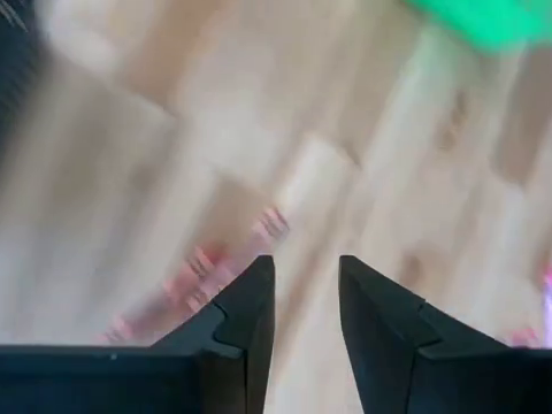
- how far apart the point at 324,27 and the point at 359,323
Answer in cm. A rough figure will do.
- approx. 23 cm
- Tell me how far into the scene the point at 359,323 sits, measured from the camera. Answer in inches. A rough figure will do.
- approx. 3 in
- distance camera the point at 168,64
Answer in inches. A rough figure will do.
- approx. 9 in
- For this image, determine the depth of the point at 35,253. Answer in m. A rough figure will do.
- approx. 0.21 m
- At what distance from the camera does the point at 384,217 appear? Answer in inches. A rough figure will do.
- approx. 10 in
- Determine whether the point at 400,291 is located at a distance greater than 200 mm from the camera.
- nope
